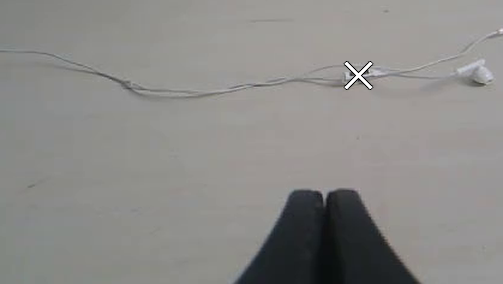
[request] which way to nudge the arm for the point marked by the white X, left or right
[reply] right
